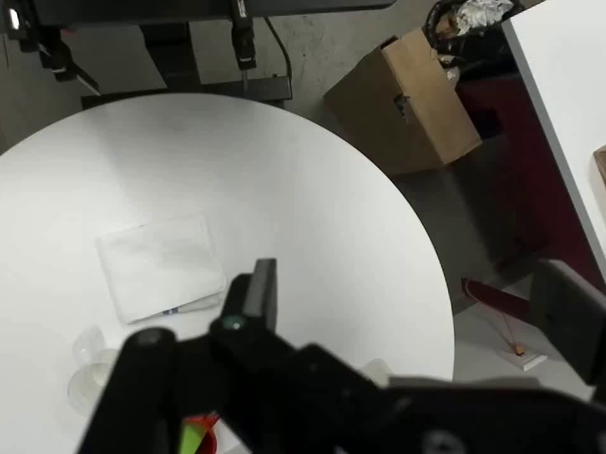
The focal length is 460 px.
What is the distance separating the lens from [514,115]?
949mm

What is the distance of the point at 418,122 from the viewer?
1.11 m

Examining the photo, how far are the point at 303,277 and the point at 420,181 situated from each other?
1.09 meters

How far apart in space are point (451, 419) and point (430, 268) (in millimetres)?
754

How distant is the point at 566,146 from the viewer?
82.5cm

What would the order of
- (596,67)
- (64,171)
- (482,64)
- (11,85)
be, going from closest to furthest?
1. (64,171)
2. (596,67)
3. (482,64)
4. (11,85)

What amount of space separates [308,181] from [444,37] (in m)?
0.63

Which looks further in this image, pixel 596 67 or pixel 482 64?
pixel 482 64

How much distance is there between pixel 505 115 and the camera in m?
0.98

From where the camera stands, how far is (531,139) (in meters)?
0.94

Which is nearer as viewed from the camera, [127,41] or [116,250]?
[116,250]

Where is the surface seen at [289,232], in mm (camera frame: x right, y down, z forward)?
(-23, 10, 774)

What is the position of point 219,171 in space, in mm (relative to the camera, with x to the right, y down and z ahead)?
(-135, -90, 752)

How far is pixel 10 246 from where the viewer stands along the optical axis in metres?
0.72

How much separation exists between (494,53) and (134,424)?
1.20 metres

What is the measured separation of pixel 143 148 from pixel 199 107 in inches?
4.27

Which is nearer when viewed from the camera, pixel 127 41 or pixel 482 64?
pixel 482 64

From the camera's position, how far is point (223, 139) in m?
0.75

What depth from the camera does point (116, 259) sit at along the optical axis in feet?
2.39

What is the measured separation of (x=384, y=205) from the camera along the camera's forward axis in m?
0.80

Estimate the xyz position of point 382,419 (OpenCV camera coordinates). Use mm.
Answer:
(14, 33, 78)

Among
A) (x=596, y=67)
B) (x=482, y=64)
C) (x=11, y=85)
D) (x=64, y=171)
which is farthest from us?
(x=11, y=85)

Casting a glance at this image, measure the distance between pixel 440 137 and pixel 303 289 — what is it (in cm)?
56.7
